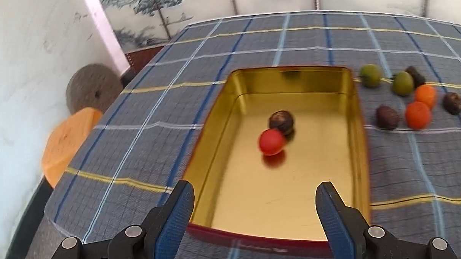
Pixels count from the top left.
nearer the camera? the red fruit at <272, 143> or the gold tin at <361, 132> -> The gold tin is closer to the camera.
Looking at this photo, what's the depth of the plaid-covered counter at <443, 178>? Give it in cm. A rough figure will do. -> The camera is 20 cm from the plaid-covered counter at <443, 178>.
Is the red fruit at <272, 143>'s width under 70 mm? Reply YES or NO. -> YES.
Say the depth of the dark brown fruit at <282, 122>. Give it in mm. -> Around 288 mm.
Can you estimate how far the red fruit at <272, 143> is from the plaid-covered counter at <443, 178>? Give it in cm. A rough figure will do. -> About 21 cm.
